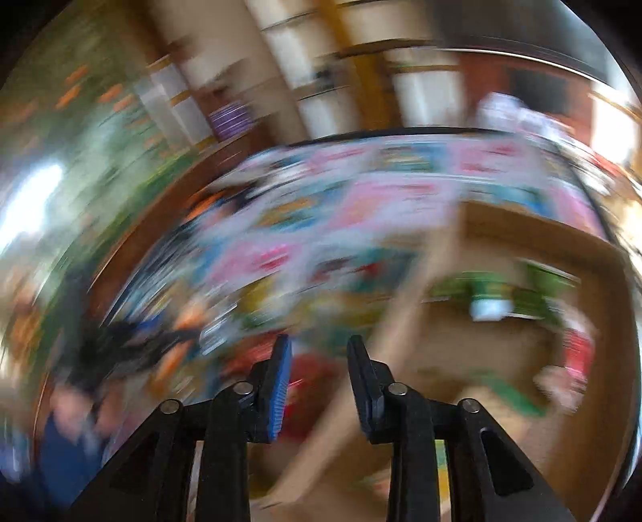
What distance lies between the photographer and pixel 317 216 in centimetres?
33.3

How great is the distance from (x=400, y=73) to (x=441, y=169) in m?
1.22

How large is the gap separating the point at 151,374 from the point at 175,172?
129.5cm

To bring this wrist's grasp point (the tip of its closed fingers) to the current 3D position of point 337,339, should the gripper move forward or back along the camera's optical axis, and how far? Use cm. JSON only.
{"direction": "forward", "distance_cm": 7.6}

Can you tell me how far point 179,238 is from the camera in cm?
46.1

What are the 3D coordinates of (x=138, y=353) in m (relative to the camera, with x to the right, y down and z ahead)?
(-0.162, 0.069, 0.173)

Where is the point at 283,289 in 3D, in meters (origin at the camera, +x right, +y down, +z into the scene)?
(-0.036, 0.013, 0.264)

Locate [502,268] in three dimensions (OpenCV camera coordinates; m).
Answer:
(0.168, -0.008, 0.177)

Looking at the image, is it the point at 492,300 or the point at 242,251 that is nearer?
the point at 492,300

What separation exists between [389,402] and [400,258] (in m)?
0.18

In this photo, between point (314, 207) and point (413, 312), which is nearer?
point (413, 312)

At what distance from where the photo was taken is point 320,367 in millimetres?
193

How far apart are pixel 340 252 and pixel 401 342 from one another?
0.423 feet

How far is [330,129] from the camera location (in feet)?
4.45

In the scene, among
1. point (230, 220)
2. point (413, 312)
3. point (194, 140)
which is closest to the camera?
point (413, 312)

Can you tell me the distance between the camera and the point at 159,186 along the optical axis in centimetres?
108.4

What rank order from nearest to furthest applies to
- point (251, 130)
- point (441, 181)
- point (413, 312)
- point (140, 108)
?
point (413, 312), point (441, 181), point (140, 108), point (251, 130)

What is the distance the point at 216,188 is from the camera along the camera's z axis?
0.48 metres

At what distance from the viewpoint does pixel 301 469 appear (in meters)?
0.12

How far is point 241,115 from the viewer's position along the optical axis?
4.578 feet

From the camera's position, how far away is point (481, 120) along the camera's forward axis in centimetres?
80.3

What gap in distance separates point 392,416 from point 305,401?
127 mm

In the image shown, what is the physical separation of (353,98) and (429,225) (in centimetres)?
129.8

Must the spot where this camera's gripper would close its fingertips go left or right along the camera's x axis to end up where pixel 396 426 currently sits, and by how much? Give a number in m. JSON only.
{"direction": "right", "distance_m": 0.024}

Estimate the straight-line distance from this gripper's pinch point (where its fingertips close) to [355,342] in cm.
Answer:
2.9

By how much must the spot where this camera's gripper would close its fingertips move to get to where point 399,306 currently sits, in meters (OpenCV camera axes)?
(0.058, -0.015, 0.039)

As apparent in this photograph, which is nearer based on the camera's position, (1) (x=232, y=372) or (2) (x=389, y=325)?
(2) (x=389, y=325)
